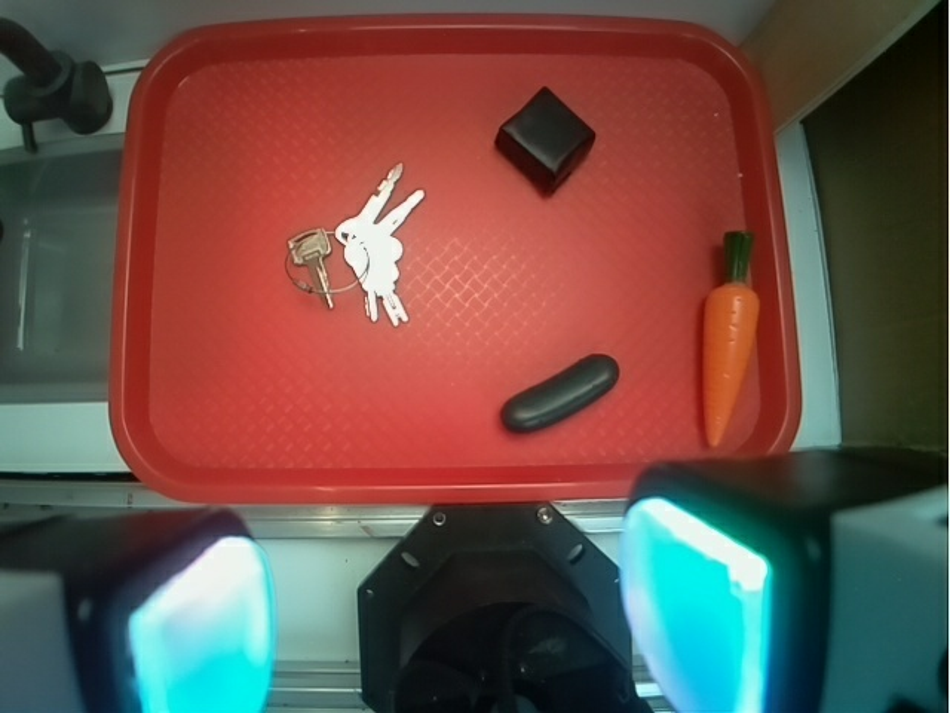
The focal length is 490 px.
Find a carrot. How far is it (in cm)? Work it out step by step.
Location: (728, 346)
Opposite edges: (722, 439), (737, 232)
Size in the image = √((737 − 722)² + (439 − 232)²) = 208 px
True size ≈ 12.8 cm
Depth = focal length × true size ÷ size in the image = 490 × 12.8 ÷ 208 = 30.2 cm
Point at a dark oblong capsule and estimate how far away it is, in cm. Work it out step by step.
Location: (560, 392)
Opposite edges: (504, 426), (616, 365)
Size in the image = √((616 − 504)² + (426 − 365)²) = 128 px
True size ≈ 7.6 cm
Depth = focal length × true size ÷ size in the image = 490 × 7.6 ÷ 128 = 29.1 cm
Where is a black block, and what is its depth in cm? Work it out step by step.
Location: (545, 137)
Opposite edges: (517, 112), (574, 169)
Size in the image = √((574 − 517)² + (169 − 112)²) = 81 px
True size ≈ 4.9 cm
Depth = focal length × true size ÷ size in the image = 490 × 4.9 ÷ 81 = 29.6 cm
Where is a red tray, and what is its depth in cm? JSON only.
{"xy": [447, 447], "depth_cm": 29.8}
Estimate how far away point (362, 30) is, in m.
0.305
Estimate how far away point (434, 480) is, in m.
0.284
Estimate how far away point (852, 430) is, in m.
0.299
